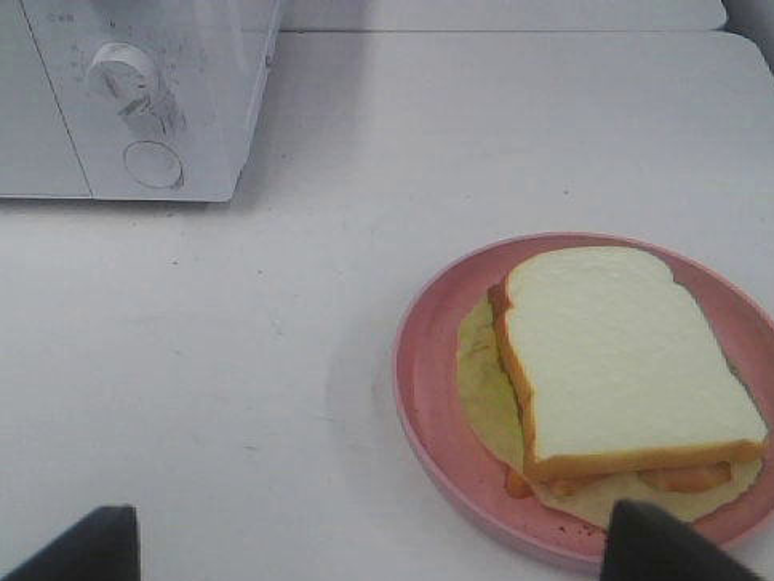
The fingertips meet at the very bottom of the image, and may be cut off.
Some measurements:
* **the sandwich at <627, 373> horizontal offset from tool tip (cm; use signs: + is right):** 12.8
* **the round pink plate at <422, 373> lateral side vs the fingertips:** right
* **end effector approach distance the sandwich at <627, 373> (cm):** 25.1
